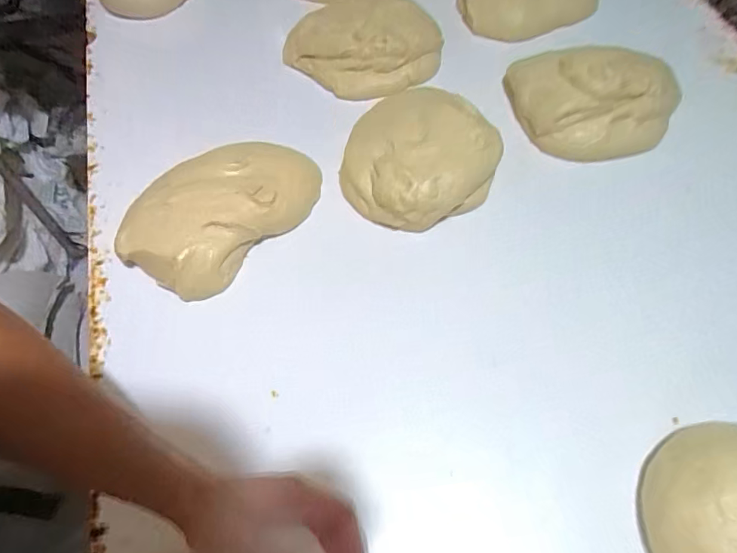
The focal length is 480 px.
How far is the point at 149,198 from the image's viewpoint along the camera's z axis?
0.59 meters

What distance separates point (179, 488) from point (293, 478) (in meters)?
0.09

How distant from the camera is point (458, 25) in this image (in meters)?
0.78

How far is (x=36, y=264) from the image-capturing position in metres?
1.42

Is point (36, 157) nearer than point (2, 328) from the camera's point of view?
No

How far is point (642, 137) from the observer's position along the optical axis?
0.60m

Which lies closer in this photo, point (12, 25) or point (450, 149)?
point (450, 149)

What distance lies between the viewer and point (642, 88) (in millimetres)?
597

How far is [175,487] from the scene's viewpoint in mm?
381

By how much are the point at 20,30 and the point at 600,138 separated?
1.26m

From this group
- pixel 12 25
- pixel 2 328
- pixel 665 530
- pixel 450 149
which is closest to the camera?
pixel 2 328

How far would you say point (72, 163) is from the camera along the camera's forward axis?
1.61m

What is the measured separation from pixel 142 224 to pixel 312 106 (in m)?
0.35

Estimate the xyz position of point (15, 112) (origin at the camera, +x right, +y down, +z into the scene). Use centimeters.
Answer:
(-104.8, -48.7, 141.7)

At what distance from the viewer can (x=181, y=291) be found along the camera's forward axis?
0.57 m

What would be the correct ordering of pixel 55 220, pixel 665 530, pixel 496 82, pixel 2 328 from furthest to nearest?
pixel 55 220, pixel 496 82, pixel 665 530, pixel 2 328

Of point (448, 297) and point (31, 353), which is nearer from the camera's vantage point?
point (31, 353)

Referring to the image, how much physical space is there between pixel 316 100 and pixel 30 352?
0.57 meters

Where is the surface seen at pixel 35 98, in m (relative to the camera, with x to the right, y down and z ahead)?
(-0.992, -0.529, 1.420)

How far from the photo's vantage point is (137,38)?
91.4 centimetres

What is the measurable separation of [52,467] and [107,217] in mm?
375

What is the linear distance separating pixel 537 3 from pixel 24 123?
149.9 centimetres

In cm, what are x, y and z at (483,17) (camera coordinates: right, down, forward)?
(18.3, -41.2, 75.8)
